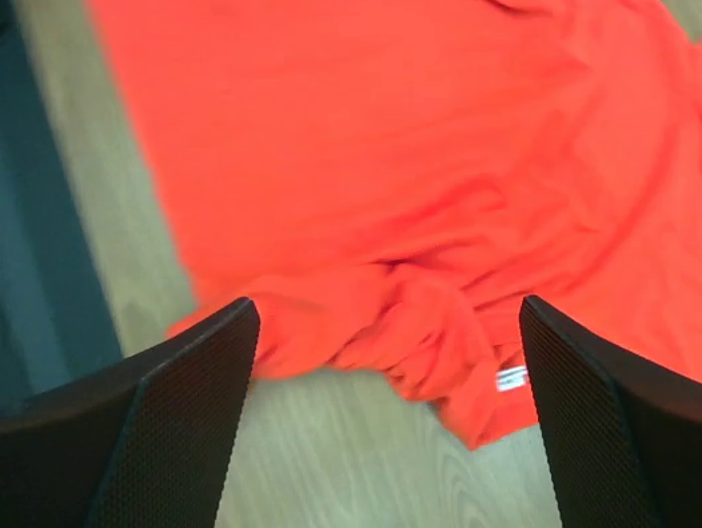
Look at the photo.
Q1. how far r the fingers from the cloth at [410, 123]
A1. About 26.3 cm.

